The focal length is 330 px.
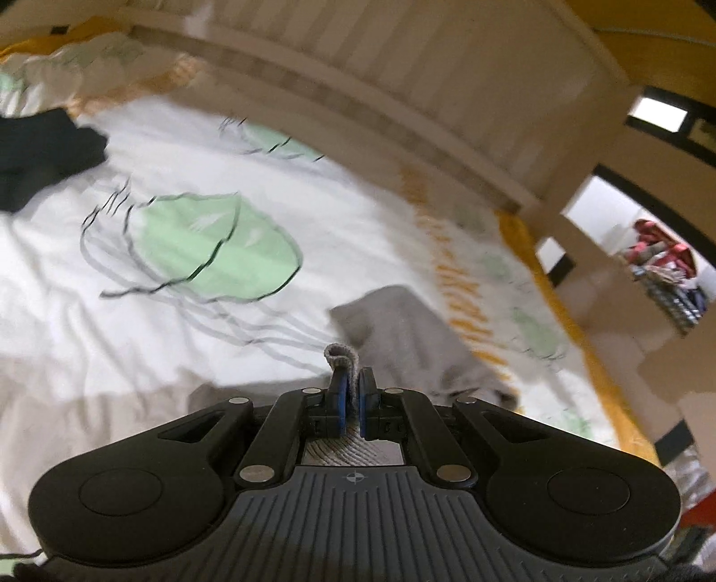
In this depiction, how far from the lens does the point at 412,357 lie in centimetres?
34.9

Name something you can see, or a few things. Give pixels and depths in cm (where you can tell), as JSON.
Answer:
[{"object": "black garment", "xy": [40, 152]}, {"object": "hoodie", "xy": [403, 327], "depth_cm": 37.4}, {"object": "grey fabric", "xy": [340, 354]}, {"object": "slatted wooden headboard", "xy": [358, 103], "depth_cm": 98.9}]

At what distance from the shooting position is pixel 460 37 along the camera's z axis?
836 millimetres

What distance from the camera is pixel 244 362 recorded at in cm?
27.7

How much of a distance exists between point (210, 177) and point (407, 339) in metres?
0.40

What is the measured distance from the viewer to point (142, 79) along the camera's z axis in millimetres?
622

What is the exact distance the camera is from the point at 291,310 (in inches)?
14.17

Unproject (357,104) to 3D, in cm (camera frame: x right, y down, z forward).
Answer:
(1.1, -66.3, 98.9)

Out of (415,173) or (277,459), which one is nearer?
(277,459)

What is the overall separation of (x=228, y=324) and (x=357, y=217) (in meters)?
0.39

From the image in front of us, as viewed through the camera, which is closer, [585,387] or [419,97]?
[585,387]

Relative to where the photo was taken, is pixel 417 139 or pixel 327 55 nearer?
pixel 327 55

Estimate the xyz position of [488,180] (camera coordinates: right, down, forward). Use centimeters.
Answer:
(51.4, -45.5, 114.2)

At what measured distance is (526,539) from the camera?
39mm

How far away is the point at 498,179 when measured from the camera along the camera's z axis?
3.718ft

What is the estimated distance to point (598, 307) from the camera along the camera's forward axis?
83.3 cm

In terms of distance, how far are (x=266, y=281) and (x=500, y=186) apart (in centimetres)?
110.4

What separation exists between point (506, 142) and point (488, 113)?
0.14 meters
